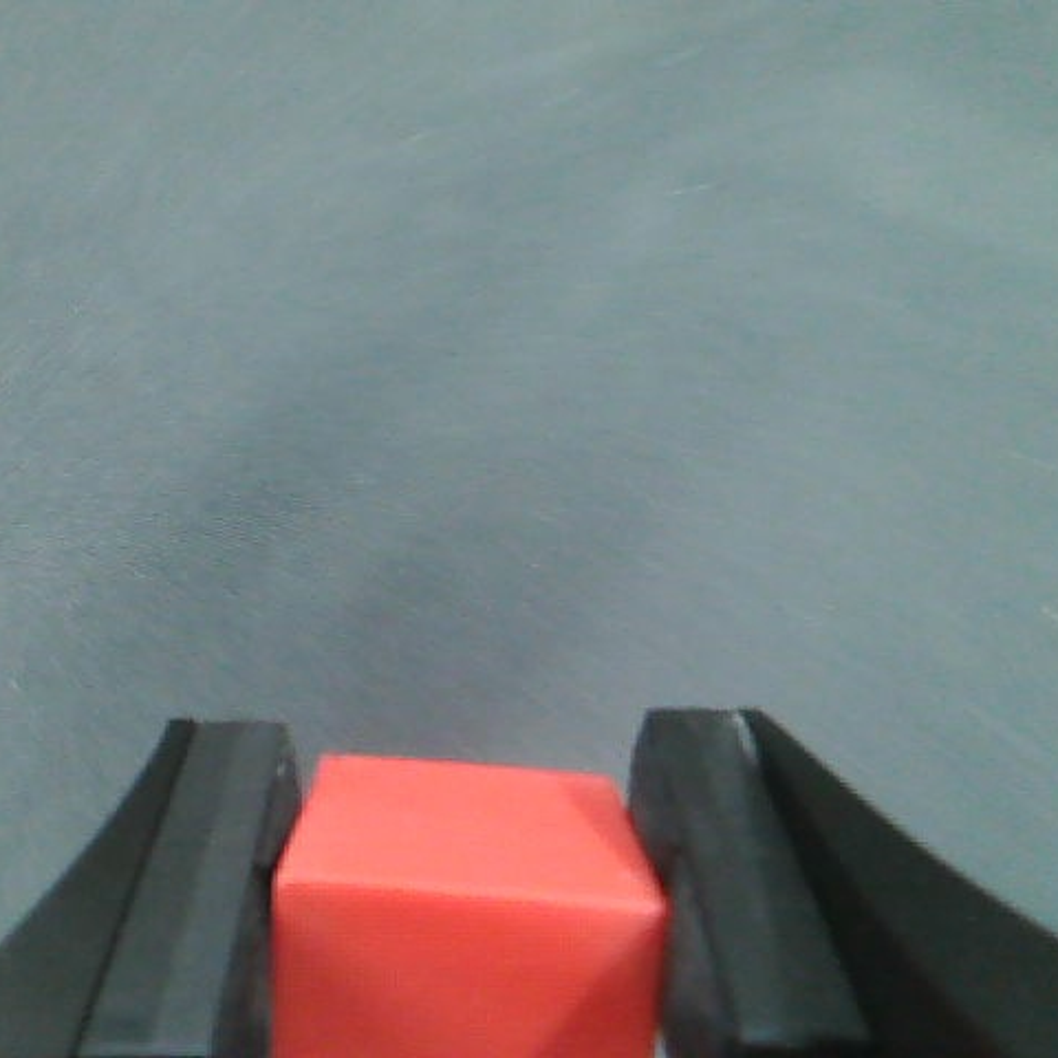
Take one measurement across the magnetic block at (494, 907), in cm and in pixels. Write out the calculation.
True span: about 3.3 cm
Endpoints: (274, 907), (666, 907)
Span in the image = 666 - 274 = 392 px
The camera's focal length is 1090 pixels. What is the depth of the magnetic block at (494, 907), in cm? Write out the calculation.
Distance from the camera = focal length * true span / span in the image = 1090 * 3.3 / 392 = 9.2 cm
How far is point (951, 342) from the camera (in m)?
0.385
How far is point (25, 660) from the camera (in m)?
0.319
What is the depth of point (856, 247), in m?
0.401
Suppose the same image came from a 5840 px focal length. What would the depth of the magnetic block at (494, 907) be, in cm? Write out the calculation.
Distance from the camera = focal length * true span / span in the image = 5840 * 3.3 / 392 = 49.2 cm
